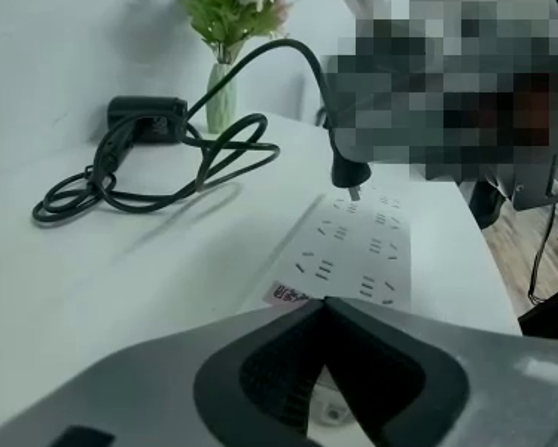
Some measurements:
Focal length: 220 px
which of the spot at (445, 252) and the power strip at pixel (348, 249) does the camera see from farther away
The spot at (445, 252).
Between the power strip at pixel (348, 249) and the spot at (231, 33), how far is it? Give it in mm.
381 millimetres.
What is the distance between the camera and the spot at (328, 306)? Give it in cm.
10.6 centimetres.
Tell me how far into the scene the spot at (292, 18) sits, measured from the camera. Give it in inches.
23.9 inches.
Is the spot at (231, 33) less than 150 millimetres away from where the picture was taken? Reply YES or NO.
NO.
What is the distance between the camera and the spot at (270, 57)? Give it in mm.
636 millimetres.
